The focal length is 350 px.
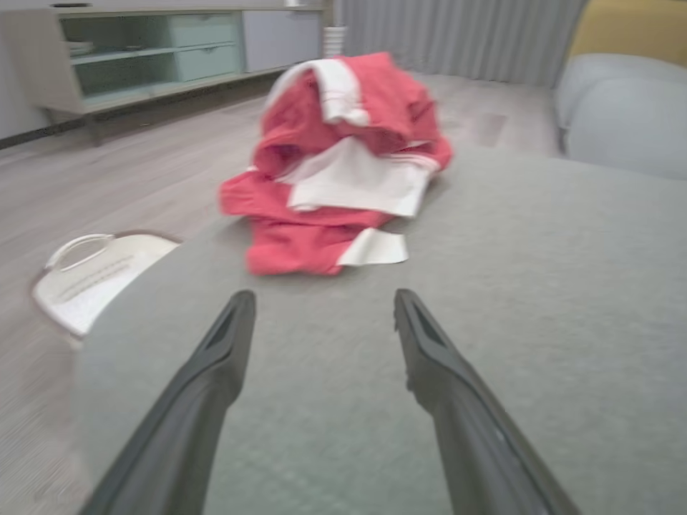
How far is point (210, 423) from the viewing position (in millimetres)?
69

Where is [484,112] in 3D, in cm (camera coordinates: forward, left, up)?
(223.4, -86.5, 89.3)

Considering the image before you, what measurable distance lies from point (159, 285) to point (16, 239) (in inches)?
38.45

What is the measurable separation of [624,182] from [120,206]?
3.881 feet

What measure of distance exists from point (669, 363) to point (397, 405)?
141 mm

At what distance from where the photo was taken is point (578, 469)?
14.4 centimetres

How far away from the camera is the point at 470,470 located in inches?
2.36

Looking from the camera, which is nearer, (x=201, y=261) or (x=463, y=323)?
(x=463, y=323)

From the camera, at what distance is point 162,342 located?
0.20m

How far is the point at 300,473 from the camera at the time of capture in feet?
0.49

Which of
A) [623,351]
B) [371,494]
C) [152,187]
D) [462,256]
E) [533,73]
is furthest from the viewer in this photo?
[533,73]

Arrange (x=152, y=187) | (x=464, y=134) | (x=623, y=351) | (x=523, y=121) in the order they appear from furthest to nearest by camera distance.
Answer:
(x=523, y=121) → (x=464, y=134) → (x=152, y=187) → (x=623, y=351)

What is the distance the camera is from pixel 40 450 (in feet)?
1.48

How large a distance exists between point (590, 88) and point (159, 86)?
1.86 m

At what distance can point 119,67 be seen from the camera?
150.8 centimetres

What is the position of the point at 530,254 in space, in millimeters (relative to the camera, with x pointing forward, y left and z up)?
(246, -128, 2)

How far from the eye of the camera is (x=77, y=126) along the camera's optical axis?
1658 millimetres

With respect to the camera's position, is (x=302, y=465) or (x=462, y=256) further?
(x=462, y=256)

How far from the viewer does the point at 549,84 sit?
3122 millimetres

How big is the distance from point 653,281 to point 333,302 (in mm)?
203

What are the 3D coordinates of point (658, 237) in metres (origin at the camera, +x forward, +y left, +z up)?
(0.267, -0.234, 0.015)

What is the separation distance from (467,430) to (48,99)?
1942 mm
